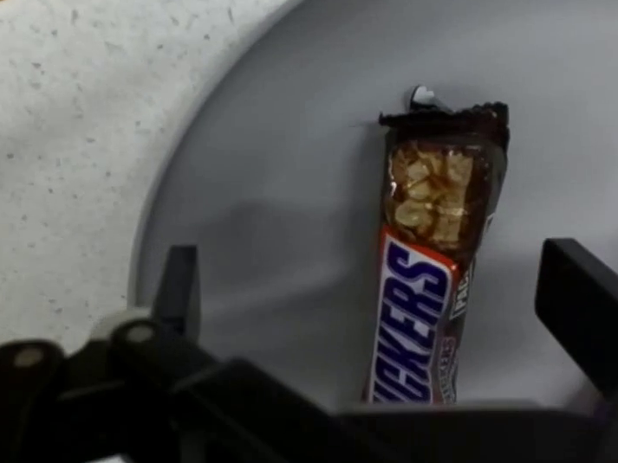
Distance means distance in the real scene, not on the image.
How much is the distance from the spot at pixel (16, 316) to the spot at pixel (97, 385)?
13.4 cm
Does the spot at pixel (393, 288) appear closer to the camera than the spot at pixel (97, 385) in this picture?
No
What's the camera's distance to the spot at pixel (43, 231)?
20.7 cm
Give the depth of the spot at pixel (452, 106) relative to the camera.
18.8 cm
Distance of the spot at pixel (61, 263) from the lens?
21.3 cm
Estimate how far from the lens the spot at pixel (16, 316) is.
22.1 cm
